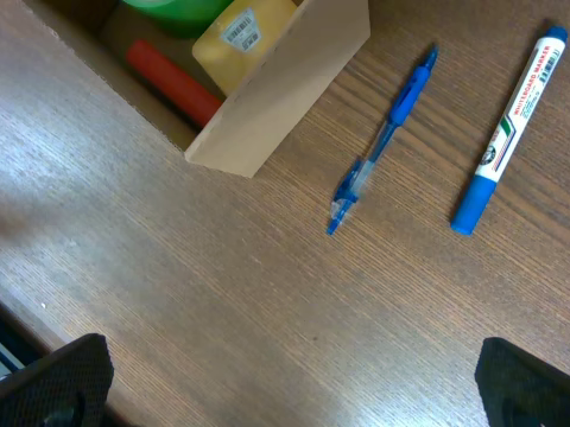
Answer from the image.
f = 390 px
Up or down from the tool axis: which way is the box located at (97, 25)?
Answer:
Up
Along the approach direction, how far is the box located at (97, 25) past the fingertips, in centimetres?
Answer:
28.1 cm
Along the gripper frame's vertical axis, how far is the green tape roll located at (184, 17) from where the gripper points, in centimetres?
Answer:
8.4 cm up
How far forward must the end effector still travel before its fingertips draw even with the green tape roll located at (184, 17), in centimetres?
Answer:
23.2 cm
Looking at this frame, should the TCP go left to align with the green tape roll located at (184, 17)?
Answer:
Yep
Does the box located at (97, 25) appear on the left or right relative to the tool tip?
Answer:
Left
